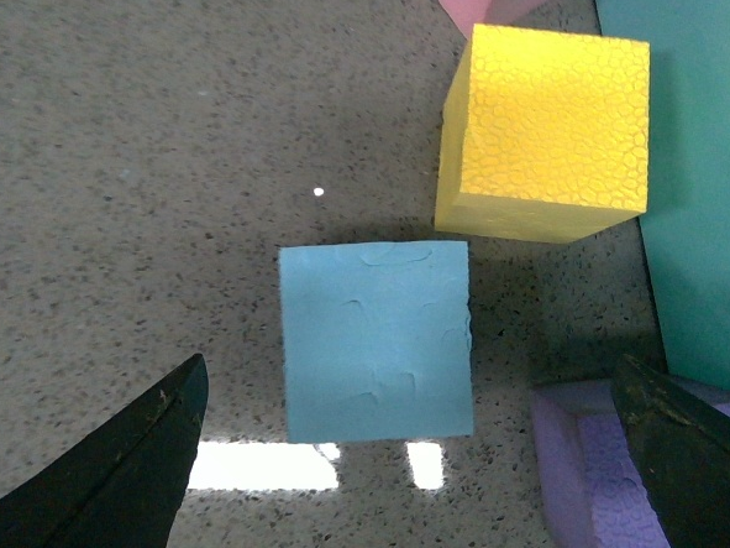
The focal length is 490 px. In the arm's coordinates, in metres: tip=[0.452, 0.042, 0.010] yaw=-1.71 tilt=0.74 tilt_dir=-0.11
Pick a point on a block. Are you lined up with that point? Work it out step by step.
Block: pixel (377, 338)
Where the gripper would land if lowered vertically: (389, 366)
Error right in the image ≈ -0.004 m
Error up in the image ≈ 0.008 m
Image right, in the arm's axes = (cos(yaw), sin(yaw)) = (cos(-1.71), sin(-1.71)) = (-0.139, -0.990)
Image up, in the arm's axes = (-sin(yaw), cos(yaw)) = (0.990, -0.139)
Move = error right × image right + error up × image up = -0.004 × (-0.139, -0.990) + 0.008 × (0.990, -0.139) = (0.008, 0.003) m
Goal = tip + move = (0.452, 0.042) + (0.008, 0.003) = (0.460, 0.045) m
Length of the move = √(0.008² + 0.003²) = 0.009 m
Lined up (within 0.02 m)? 0.009 < 0.02, so yes
